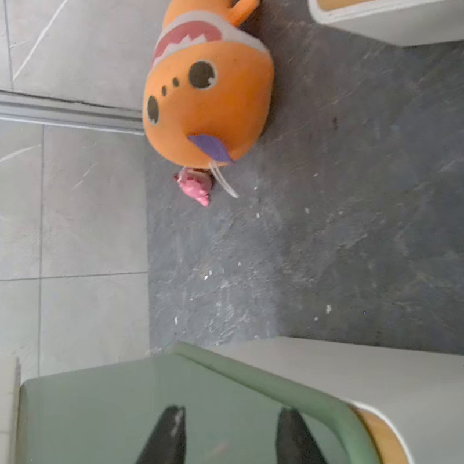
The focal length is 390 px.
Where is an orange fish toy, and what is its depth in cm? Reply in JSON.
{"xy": [210, 95], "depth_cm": 29.6}
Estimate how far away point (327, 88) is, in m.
0.28
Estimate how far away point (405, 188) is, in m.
0.22
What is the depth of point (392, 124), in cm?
23.0
